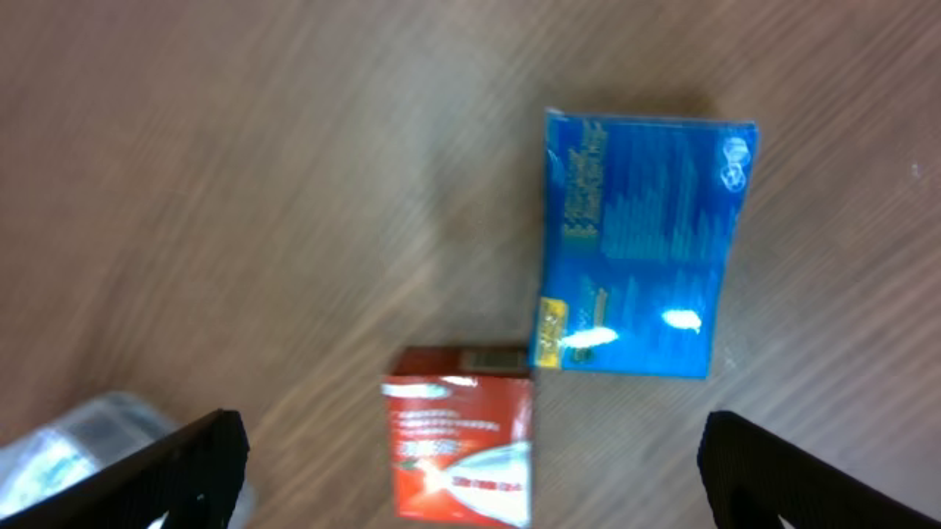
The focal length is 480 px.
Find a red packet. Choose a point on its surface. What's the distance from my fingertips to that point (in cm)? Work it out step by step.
Where the fingertips would meet: at (465, 437), depth ≈ 9.5 cm
Red packet: at (456, 388), depth ≈ 22.8 cm
Ahead = object depth − fingertip depth = 22.8 − 9.5 = 13.3 cm
Right of the fingertips ≈ -0.4 cm
Down from the fingertips ≈ 2.5 cm
Total distance = √(ahead² + right² + down²) = √(13.3² + (-0.4)² + 2.5²) = 13.5 cm
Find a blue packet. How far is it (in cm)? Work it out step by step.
Pixel: (644, 174)
Edges: (636, 373), (652, 120)
Size in the image = √((652 − 636)² + (373 − 120)²) = 254 px
Real size ≈ 11.0 cm
Depth = focal length × real size ÷ size in the image = 480 × 11.0 ÷ 254 = 20.8 cm
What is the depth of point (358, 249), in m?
0.249
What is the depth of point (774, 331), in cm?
23.5
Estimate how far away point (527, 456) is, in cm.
23.1
